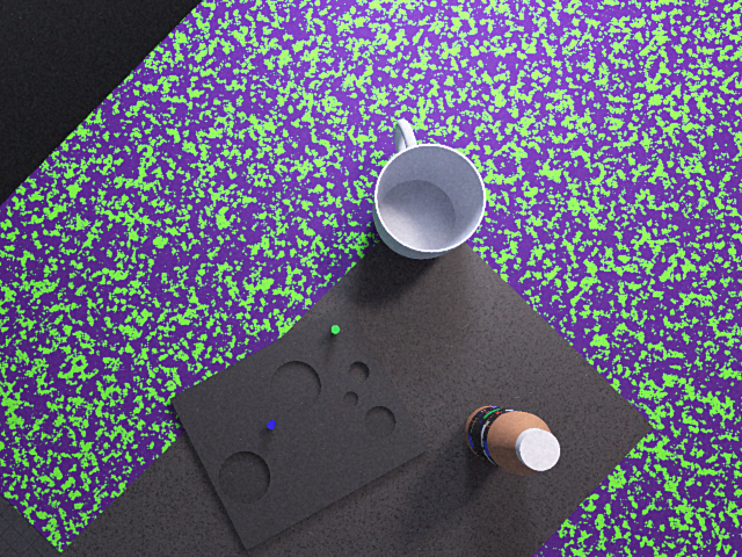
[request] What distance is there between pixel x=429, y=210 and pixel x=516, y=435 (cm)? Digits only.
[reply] 25
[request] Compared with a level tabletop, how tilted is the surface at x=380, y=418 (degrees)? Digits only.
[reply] 0
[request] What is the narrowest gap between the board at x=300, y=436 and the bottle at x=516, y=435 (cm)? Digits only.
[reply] 4
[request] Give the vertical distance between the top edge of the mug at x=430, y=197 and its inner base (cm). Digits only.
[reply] 9
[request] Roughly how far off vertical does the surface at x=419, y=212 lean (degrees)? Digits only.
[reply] 90
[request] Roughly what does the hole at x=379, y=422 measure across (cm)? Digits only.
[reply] 3
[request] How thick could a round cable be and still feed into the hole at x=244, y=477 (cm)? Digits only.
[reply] 5
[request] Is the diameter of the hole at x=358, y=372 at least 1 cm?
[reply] yes
